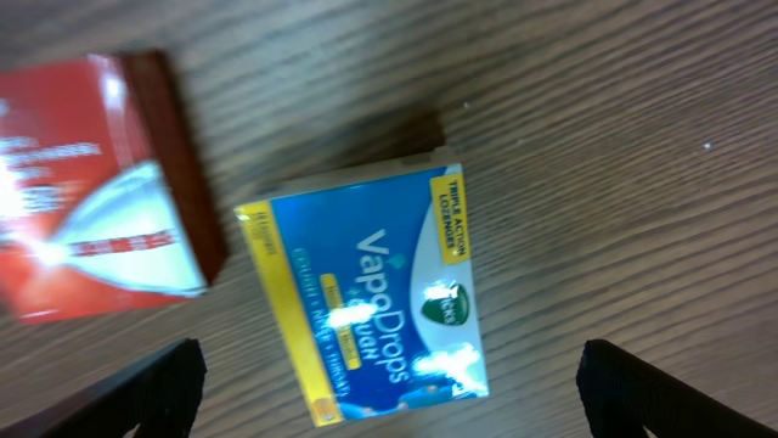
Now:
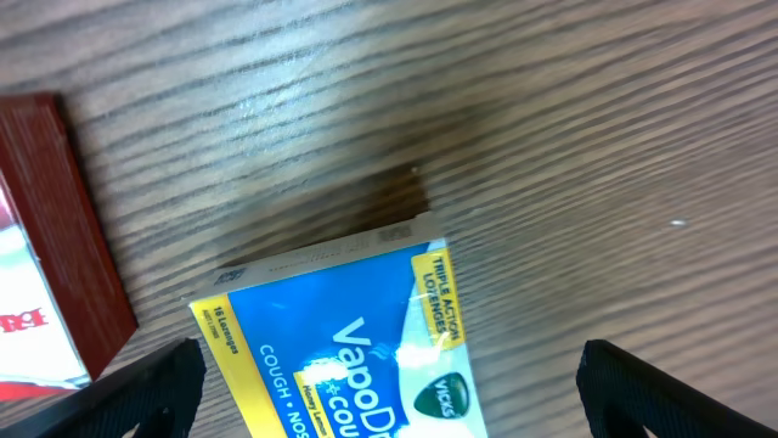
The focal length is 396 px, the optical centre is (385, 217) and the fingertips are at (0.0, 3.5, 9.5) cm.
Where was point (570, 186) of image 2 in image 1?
[608, 115]
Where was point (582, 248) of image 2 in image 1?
[617, 173]
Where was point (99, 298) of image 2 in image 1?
[203, 226]
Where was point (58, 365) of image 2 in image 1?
[184, 276]
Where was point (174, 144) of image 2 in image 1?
[257, 90]
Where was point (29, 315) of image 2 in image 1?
[162, 235]
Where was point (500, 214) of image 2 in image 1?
[541, 144]
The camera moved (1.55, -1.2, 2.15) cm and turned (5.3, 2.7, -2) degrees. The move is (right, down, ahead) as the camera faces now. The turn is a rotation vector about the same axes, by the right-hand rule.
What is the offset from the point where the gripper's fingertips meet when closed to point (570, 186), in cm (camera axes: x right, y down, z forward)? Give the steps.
Same point in image 1: (608, 115)
Lens distortion: small
Corrected for the turn = (608, 115) rotated by (-5.3, -2.7, 2) degrees = (583, 162)
Parallax in y = 162 − 186 = -24 px
Pixels from centre = 162 − 217 = -55 px
Depth = (focal length × move down − pixels from centre × move ahead) ÷ parallax = (396 × (-1.2) − (-55) × 2.15) ÷ (-24) = (-475.2 − (-118.25)) ÷ (-24) = -356.95 ÷ (-24) = 14.9 cm
Right of the camera = (x − centre x) × depth ÷ focal length = (570 − 385) × 14.9 ÷ 396 = 7.0 cm
Down from the camera = (y − centre y) × depth ÷ focal length = (186 − 217) × 14.9 ÷ 396 = -1.2 cm
Offset = (right, down, depth) − fingertips = (7.0, -1.2, 14.9) − (0.0, 3.5, 9.5) = (7.0, -4.7, 5.4) cm
If I closed now, would that point be between the fingertips? no
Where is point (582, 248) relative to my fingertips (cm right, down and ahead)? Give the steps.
Same point in image 1: (617, 173)
Lens distortion: small
Corrected for the turn = (617, 173) rotated by (-5.3, -2.7, 2) degrees = (592, 218)
Parallax in y = 218 − 248 = -30 px
Pixels from centre = 218 − 217 = 1 px
Depth = (focal length × move down − pixels from centre × move ahead) ÷ parallax = (396 × (-1.2) − 1 × 2.15) ÷ (-30) = (-475.2 − 2.15) ÷ (-30) = -477.35 ÷ (-30) = 15.9 cm
Right of the camera = (x − centre x) × depth ÷ focal length = (582 − 385) × 15.9 ÷ 396 = 7.9 cm
Down from the camera = (y − centre y) × depth ÷ focal length = (248 − 217) × 15.9 ÷ 396 = 1.2 cm
Offset = (right, down, depth) − fingertips = (7.9, 1.2, 15.9) − (0.0, 3.5, 9.5) = (7.9, -2.3, 6.4) cm
If I closed now, would that point be between the fingertips? no
